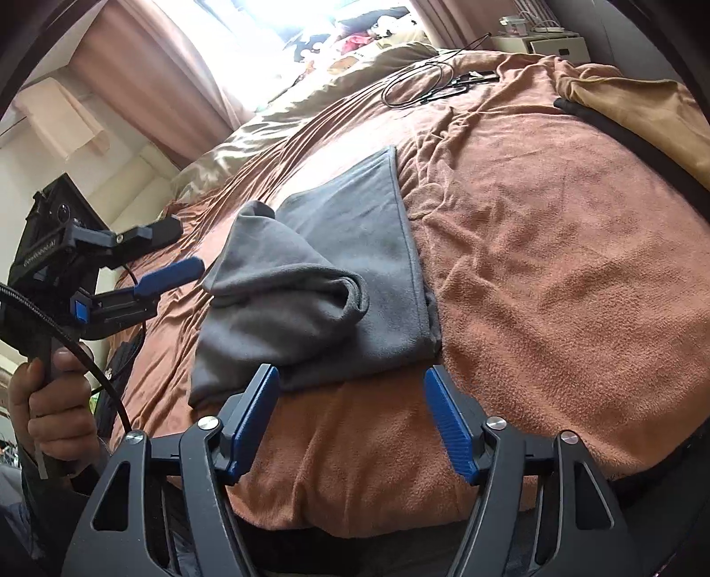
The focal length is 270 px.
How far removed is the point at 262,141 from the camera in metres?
1.05

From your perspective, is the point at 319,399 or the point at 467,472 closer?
the point at 467,472

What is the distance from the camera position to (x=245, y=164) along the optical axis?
101.5cm

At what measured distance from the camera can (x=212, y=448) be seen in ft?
0.23

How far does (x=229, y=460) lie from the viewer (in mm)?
65

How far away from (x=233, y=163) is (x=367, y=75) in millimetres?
694

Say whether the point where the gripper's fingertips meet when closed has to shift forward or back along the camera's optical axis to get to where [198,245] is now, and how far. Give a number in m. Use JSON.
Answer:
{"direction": "forward", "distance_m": 0.747}

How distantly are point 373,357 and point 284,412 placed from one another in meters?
0.11

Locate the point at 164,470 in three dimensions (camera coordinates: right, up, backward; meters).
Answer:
(-0.060, -0.055, -0.061)

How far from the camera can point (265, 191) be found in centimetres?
76.8

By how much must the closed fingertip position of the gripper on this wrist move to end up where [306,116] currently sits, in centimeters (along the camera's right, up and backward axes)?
(-21.1, 86.7, -94.0)

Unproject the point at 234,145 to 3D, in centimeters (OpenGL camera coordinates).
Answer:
(-57.8, 74.7, -112.8)

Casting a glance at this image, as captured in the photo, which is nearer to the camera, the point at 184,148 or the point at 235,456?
the point at 235,456

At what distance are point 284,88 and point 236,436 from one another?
1830mm

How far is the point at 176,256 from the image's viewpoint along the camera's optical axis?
88.7 centimetres

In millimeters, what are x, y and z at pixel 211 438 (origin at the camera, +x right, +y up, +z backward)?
(-44, -44, -71)

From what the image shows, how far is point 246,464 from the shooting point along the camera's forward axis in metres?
0.07

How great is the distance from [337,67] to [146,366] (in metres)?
1.74

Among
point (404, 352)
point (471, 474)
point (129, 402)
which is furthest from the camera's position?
point (129, 402)

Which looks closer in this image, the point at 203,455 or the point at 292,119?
the point at 203,455

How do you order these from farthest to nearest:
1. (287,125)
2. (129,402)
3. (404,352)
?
(287,125) → (129,402) → (404,352)

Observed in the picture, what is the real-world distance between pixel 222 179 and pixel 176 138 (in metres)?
0.85

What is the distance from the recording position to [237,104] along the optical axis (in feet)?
4.12

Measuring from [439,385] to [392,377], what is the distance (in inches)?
4.51

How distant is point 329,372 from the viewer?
22.1cm

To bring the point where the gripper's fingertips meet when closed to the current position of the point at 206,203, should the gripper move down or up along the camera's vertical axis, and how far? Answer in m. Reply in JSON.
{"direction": "up", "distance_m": 0.454}

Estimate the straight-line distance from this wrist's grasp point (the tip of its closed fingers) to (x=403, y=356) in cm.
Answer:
7.6
